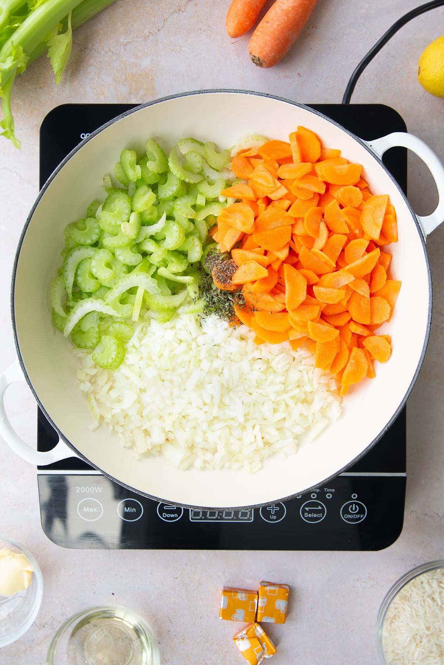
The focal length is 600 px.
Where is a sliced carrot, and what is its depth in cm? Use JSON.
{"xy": [293, 286], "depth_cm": 45.7}
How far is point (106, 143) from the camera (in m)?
0.45
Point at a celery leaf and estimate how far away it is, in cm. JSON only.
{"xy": [60, 50], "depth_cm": 47.5}
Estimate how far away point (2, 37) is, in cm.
47.3
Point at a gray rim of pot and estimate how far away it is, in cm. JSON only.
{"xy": [30, 218], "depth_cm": 43.5}
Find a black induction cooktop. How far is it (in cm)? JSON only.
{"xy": [247, 529], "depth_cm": 49.9}
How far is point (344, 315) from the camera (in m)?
0.47
